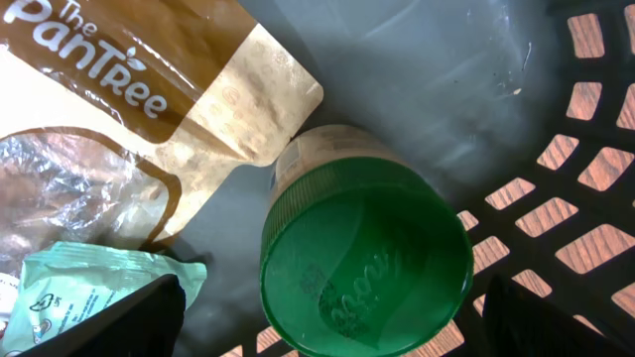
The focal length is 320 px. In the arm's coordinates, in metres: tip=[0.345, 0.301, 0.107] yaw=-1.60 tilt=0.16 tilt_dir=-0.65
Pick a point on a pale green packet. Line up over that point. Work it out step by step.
Pale green packet: at (84, 289)
Where the gripper would land: (302, 190)
Gap right in the picture ~ -0.103 m
Gap up in the picture ~ -0.034 m
Picture right, in the arm's axes = (cos(yaw), sin(yaw)) = (cos(-1.60), sin(-1.60)) = (-0.029, -1.000)
Picture up, in the arm's axes = (-sin(yaw), cos(yaw)) = (1.000, -0.029)
Move = gap right * picture right + gap up * picture up = -0.103 * (-0.029, -1.000) + (-0.034) * (1.000, -0.029) = (-0.031, 0.104) m
Target = tip + move = (0.345, 0.301) + (-0.031, 0.104) = (0.314, 0.405) m
Length of the move = sqrt((-0.031)**2 + 0.104**2) = 0.109 m
Lined up to begin with (within 0.02 m)? 0.109 >= 0.02, so no
